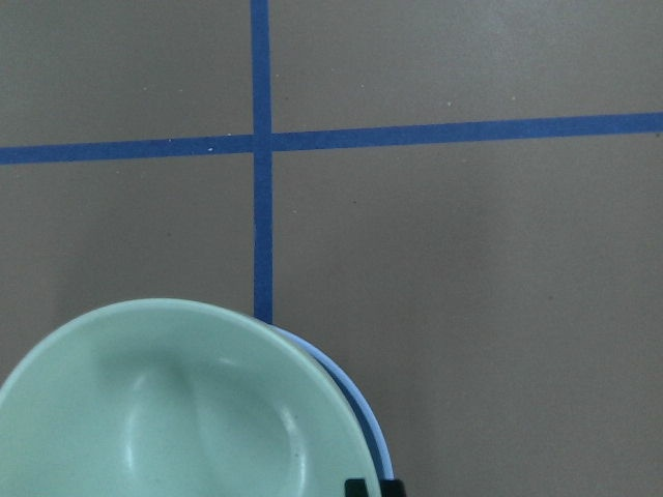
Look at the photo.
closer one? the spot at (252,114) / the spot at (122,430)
The spot at (122,430) is in front.

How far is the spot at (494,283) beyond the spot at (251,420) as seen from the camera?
That's about 0.034 meters.

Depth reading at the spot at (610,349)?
0.231 meters.

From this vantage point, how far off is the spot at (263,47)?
Somewhere near 0.259 meters.

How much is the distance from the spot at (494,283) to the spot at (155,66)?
The distance is about 0.216 meters.

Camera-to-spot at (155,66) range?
Maybe 0.265 meters.

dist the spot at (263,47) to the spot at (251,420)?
Best guess: 0.191 meters.

